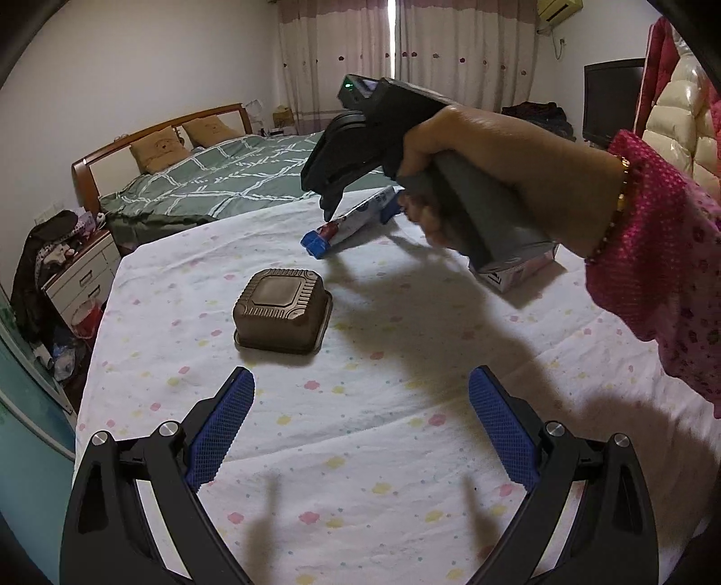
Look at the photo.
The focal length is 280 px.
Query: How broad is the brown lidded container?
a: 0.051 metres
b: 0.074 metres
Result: b
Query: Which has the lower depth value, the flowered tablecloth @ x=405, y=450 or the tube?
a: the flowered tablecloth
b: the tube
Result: a
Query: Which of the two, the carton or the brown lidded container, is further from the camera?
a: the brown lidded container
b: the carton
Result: b
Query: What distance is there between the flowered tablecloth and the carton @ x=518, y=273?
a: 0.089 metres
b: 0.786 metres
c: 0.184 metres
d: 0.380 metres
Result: c
